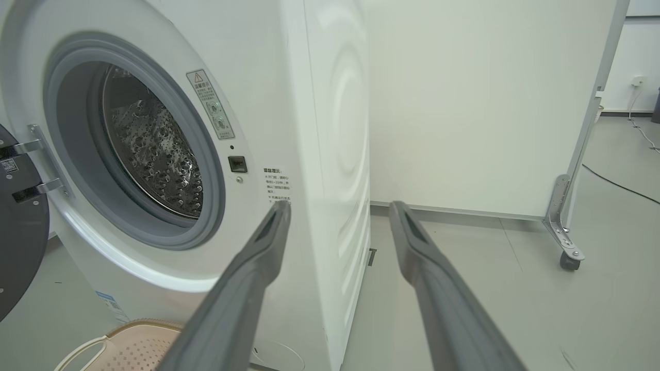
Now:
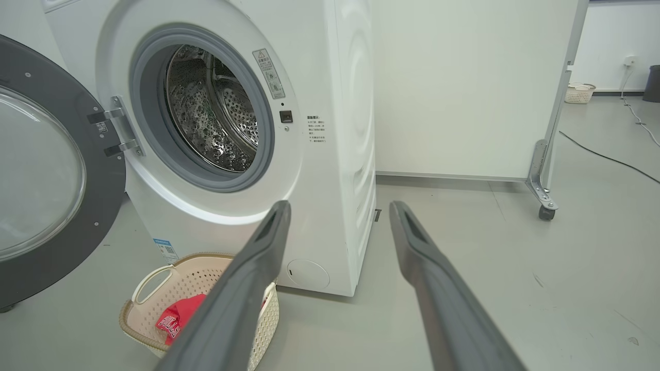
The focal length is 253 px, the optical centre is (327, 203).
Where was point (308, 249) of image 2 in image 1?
[276, 327]
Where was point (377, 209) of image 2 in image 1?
[372, 249]
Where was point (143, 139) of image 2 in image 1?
[69, 178]
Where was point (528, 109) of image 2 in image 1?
[549, 140]
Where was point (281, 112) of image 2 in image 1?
[231, 158]
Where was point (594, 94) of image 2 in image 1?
[601, 114]
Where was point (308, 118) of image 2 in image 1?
[266, 172]
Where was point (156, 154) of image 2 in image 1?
[85, 197]
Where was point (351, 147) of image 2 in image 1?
[334, 199]
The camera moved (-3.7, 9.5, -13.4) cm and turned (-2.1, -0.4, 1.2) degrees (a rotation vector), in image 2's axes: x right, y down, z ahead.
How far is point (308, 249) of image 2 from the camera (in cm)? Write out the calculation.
In image 1: (276, 327)
Lens distortion: small
Corrected for the turn = (276, 327) rotated by (2.1, 0.4, -1.2) degrees = (281, 317)
Disparity in y = 317 - 249 = 68 px
Pixels from centre = 317 - 203 = 114 px
Depth = (focal length * move down - pixels from centre * move ahead) / disparity = (253 * 9.5 - 114 * (-13.4)) / 68 = (2403.5 - (-1527.6)) / 68 = 3931.1 / 68 = 57.8 cm
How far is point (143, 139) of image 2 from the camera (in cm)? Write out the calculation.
In image 1: (69, 178)
Lens distortion: too large to triangulate
Depth: about 57.3 cm
